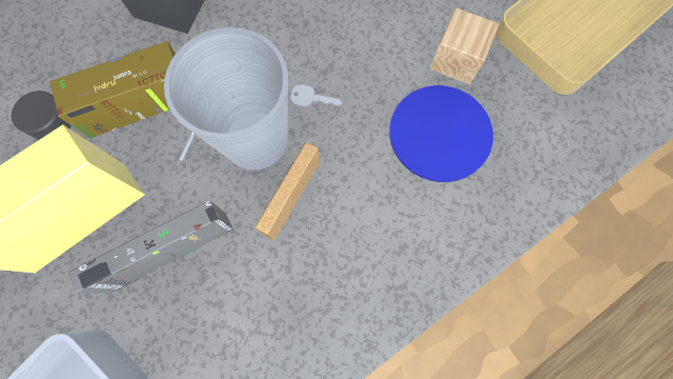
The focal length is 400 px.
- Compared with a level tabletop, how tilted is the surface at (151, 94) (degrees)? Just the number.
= 90
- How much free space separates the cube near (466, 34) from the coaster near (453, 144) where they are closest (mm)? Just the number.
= 10
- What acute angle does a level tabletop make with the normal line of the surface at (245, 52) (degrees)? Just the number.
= 7
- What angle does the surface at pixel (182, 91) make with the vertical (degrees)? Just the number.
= 7
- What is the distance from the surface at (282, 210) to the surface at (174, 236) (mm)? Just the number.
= 74
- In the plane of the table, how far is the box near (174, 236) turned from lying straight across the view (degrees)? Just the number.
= 29
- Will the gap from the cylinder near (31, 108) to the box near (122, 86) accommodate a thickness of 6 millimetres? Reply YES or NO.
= YES.
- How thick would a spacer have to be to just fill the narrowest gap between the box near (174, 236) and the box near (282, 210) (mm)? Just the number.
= 24
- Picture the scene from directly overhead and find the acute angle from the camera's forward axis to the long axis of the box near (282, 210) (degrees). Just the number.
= 28
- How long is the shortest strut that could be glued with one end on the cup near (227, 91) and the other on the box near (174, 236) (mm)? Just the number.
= 34
